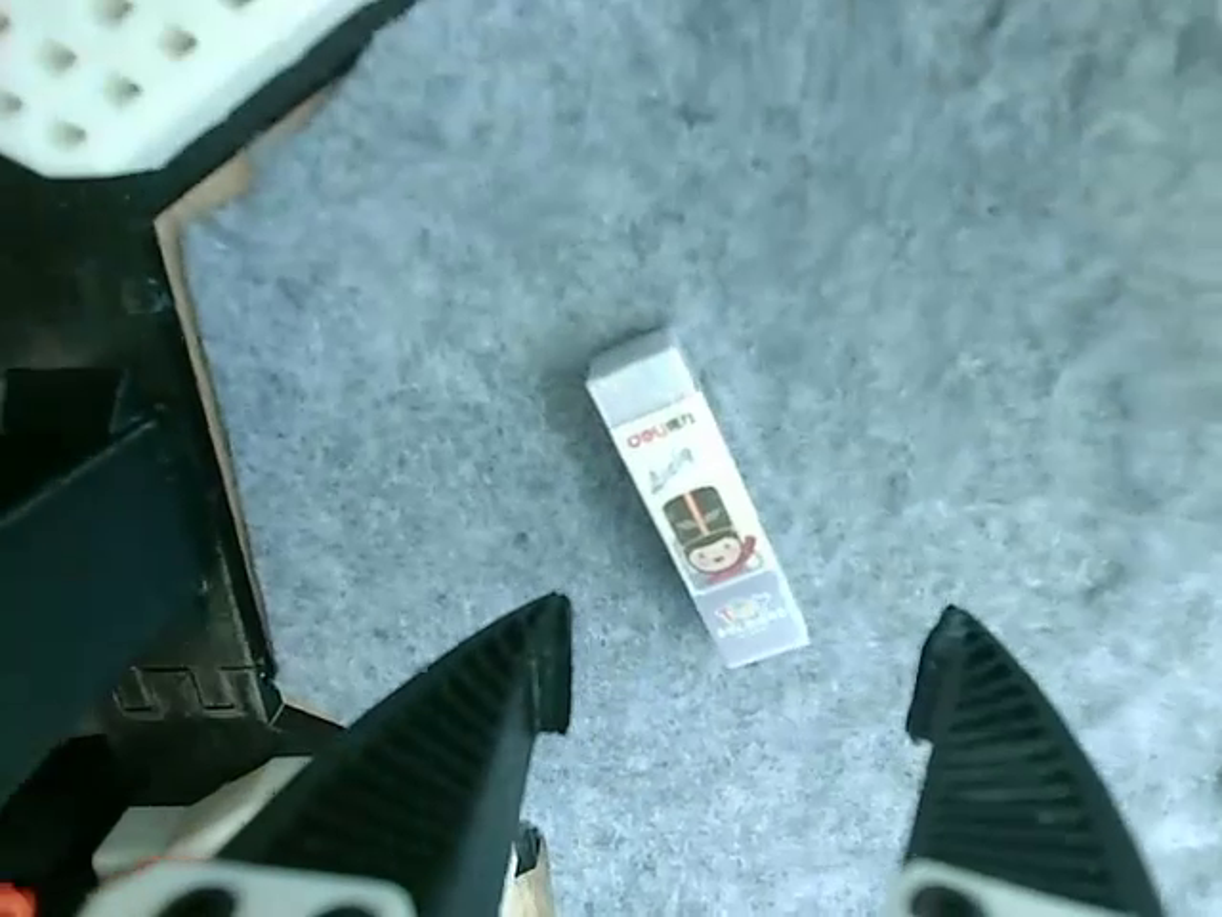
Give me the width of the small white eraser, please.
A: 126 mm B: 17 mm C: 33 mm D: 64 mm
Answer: B
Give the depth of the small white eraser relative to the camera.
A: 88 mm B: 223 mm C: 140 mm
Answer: C
